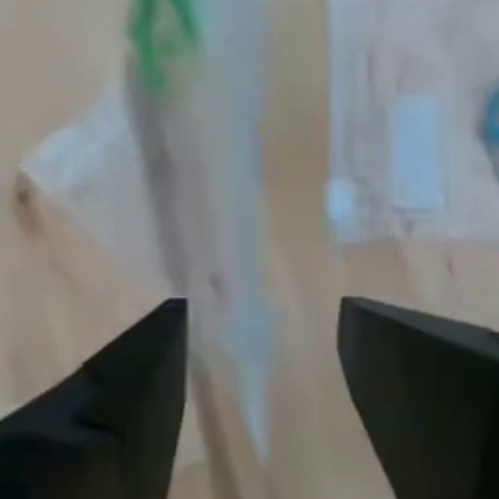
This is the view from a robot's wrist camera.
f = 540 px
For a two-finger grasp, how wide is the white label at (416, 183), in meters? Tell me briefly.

Edge to edge, the white label at (416, 183) spans 0.019 m.

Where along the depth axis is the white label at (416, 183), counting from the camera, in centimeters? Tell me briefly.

The z-distance from the camera to the white label at (416, 183) is 20.6 cm.

